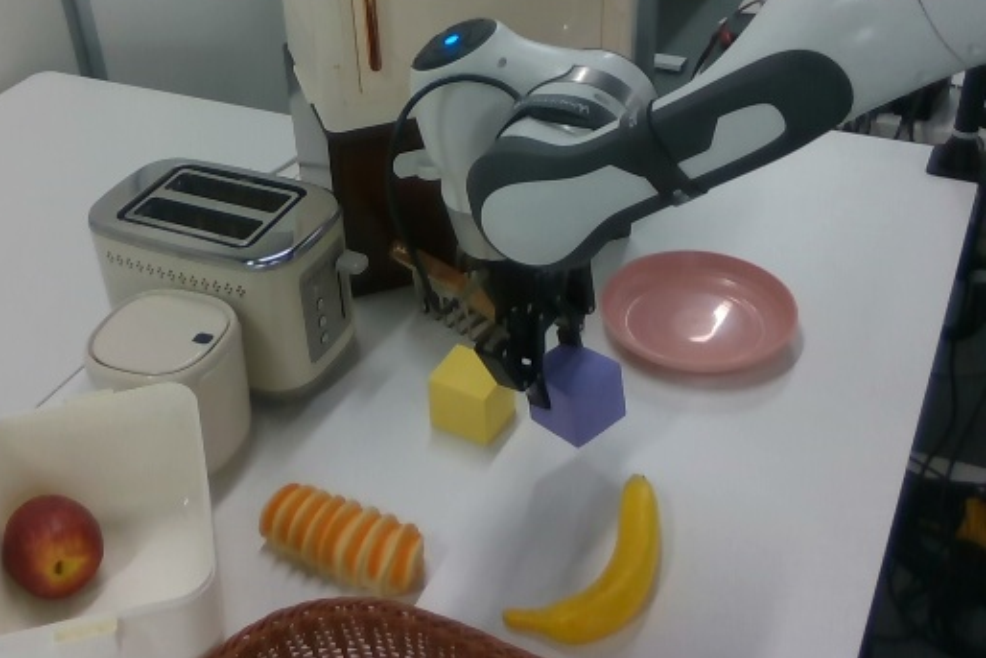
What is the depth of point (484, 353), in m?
0.961
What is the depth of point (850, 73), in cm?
64.9
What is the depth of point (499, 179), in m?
0.755
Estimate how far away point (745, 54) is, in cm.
66.8
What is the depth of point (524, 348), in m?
0.993
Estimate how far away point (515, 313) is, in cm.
95.8
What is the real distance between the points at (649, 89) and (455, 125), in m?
0.139
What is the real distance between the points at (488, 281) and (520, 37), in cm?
21.2
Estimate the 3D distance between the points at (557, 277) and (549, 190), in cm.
21.6
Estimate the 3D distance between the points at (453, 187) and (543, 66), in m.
0.125
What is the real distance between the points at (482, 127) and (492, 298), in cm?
17.7
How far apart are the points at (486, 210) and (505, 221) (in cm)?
1.6
